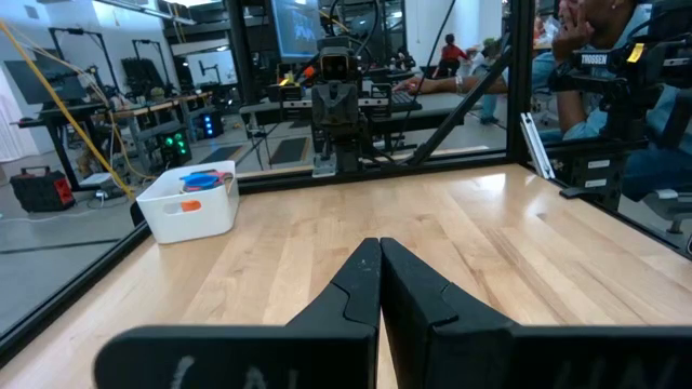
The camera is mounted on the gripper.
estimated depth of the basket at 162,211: 23 inches
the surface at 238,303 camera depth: 16 inches
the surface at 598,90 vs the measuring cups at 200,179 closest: the measuring cups at 200,179
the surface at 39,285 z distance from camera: 86 inches
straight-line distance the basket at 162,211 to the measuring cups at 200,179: 4 inches
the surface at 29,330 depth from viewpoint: 15 inches
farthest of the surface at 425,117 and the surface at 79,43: the surface at 79,43
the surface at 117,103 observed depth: 161 inches
